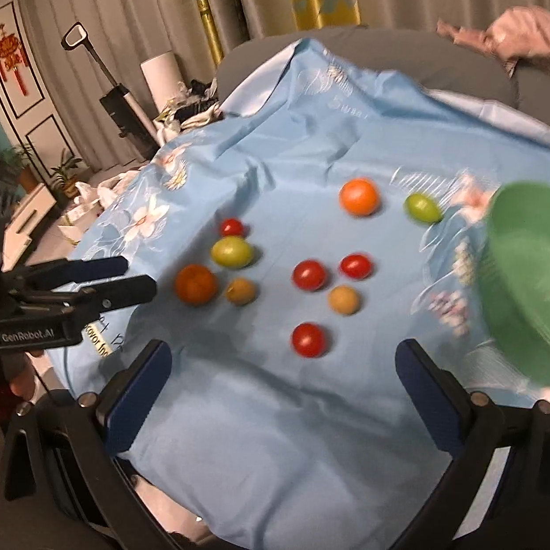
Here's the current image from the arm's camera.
If a robot asked for the item further right, in the camera's view, chose wrongly, which did it take, the large orange at pixel (194, 284) or the red tomato at pixel (306, 338)?
1) the red tomato 2) the large orange
=> 2)
If I exchange the positions of the red tomato at pixel (306, 338) and the large orange at pixel (194, 284), which way does the red tomato at pixel (306, 338) travel in this photo, right or left?
1) right 2) left
=> 2)
